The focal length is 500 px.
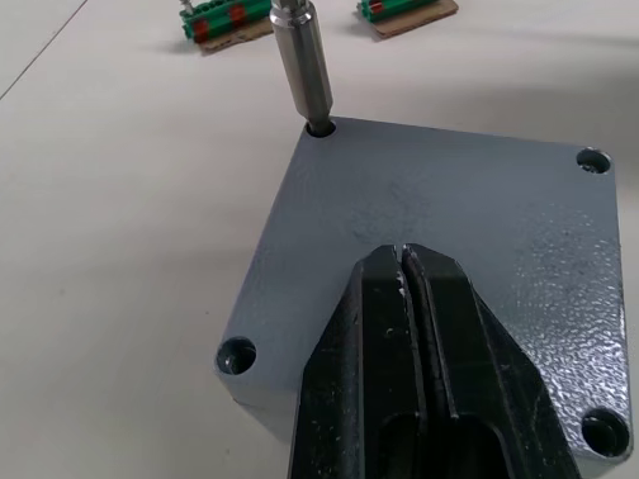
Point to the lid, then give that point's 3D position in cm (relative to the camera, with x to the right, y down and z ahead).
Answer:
(479,210), at (3.5, -0.6, 10.7)

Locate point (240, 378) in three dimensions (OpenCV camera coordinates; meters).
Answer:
(-0.015, 0.026, 0.094)

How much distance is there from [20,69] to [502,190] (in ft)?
0.73

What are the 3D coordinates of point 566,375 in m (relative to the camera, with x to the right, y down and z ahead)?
(0.044, 0.024, 0.086)

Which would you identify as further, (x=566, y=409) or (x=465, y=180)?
(x=465, y=180)

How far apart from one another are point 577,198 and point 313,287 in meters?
0.06

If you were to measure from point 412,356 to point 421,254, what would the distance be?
0.03 metres

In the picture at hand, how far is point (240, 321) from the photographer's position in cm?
10.0

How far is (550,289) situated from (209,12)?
0.639 ft

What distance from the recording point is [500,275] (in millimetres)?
98

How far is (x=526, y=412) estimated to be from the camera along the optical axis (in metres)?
0.06

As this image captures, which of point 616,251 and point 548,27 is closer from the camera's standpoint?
point 616,251

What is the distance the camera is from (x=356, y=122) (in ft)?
0.41

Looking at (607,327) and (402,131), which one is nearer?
(607,327)

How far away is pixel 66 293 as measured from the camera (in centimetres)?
16.3

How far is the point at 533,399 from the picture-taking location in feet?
0.20

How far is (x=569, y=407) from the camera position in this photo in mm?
83

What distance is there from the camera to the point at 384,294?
0.08 meters
